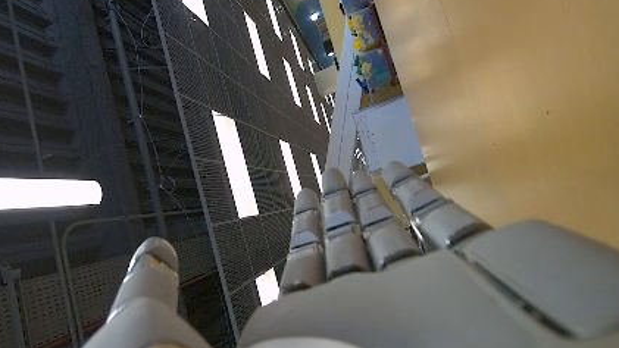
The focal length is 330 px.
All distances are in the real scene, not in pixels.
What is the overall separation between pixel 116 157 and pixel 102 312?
1.924 metres

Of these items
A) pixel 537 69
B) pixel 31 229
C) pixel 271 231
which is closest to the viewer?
pixel 537 69

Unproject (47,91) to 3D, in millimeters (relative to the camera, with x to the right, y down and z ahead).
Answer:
(-2819, -822, 3134)

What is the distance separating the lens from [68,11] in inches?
134.48

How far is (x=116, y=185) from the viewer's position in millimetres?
3284

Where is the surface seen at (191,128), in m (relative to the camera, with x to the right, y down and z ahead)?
(-1.273, -0.448, 3.350)

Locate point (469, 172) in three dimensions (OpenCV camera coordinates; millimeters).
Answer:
(336, -1, 775)

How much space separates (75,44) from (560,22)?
4392 millimetres

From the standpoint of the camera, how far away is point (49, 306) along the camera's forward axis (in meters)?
1.596

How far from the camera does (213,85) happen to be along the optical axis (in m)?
4.269

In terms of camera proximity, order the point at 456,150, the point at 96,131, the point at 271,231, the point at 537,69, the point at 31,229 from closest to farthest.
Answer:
the point at 537,69
the point at 456,150
the point at 31,229
the point at 96,131
the point at 271,231

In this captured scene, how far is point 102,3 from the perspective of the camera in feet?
12.723

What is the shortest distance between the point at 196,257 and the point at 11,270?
1.754 meters

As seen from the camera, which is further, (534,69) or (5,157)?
(5,157)

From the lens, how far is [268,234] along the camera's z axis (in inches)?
184.05

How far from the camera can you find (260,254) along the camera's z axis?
167.58 inches

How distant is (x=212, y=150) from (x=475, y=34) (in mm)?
3471

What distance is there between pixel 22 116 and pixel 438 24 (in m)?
3.732

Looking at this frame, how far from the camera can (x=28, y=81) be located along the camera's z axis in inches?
117.72

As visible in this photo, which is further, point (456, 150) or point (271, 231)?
point (271, 231)

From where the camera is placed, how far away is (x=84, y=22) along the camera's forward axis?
345.8 cm

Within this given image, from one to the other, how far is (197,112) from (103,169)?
3.952ft
